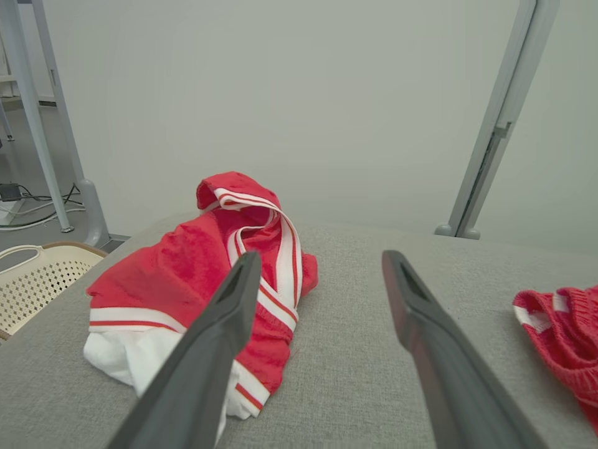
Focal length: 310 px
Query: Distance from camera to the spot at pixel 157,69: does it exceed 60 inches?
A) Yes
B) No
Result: B
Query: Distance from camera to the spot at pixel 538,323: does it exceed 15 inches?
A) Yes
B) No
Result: B
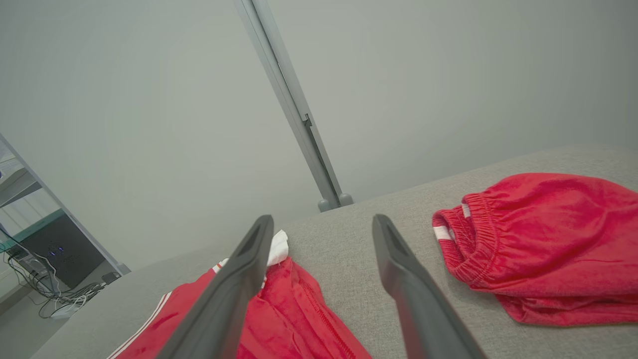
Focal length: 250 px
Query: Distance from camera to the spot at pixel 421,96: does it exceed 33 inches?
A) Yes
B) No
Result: B
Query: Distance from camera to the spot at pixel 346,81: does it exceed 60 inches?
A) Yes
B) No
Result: B
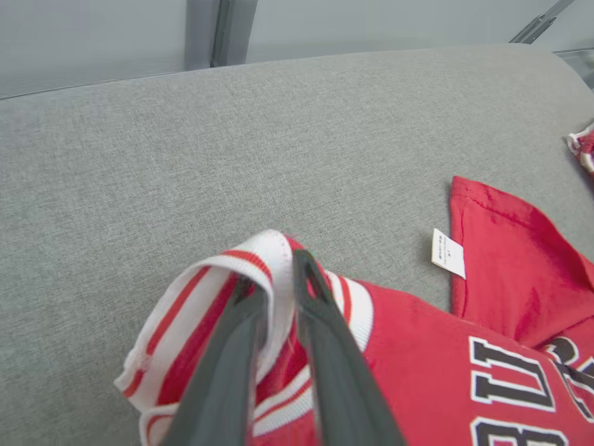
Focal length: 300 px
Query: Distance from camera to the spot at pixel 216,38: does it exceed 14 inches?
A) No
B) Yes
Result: B
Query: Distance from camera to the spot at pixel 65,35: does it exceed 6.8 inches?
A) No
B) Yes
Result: B
